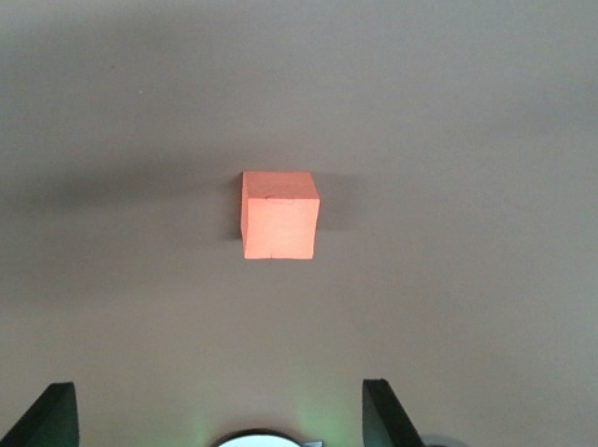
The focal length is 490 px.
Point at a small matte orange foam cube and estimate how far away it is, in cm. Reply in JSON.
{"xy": [278, 200], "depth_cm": 40.2}
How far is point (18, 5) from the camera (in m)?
0.371
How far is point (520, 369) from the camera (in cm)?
60.0
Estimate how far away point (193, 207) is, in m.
0.466
